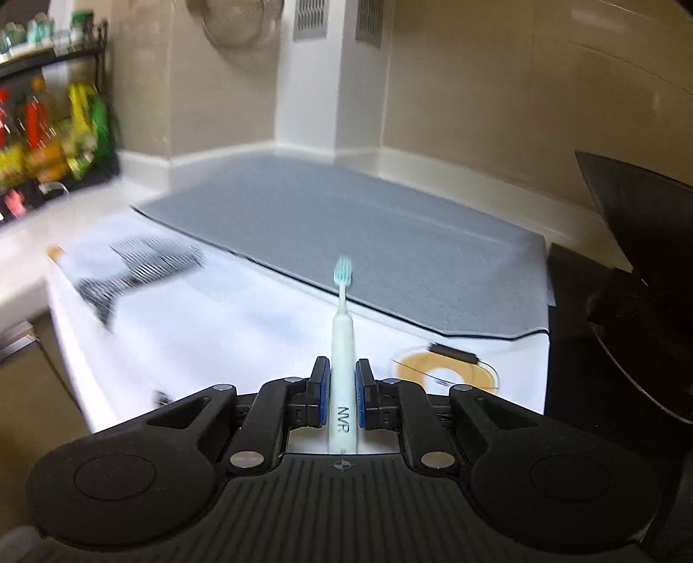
> Tell me how far it is between the surface at (281, 418) and the surface at (118, 407). (Unit: centimetres) Tell me briefly.
roughly 12.1 centimeters
> Between the surface at (613, 221) and the surface at (400, 353), how far is it (centimetres)? Tell me briefly.
approx 20.3 centimeters
> camera to the surface at (334, 37) distance pls
(Unit: centimetres) Tell me briefly.
That's 41.7 centimeters.
> Find which of the surface at (613, 221) and the surface at (116, 350) lies farther from the camera. Tell me briefly.
Probably the surface at (613, 221).
> Estimate the distance that separates the surface at (334, 37) and the surface at (312, 344). (Unit: centimetres) Tell me briefly.
~50.3 centimeters
> I want the one farther from the camera, the surface at (312, 344) or the surface at (281, 418). Tell me briefly.
Looks like the surface at (312, 344).
> From where this photo was taken, how far away is the surface at (118, 407) (centimetres)? Tell me briefly.
13.0 centimeters.
> At what distance from the camera does the surface at (400, 353) appear (centimetres)? Tell me briefly.
That's 19.6 centimeters.
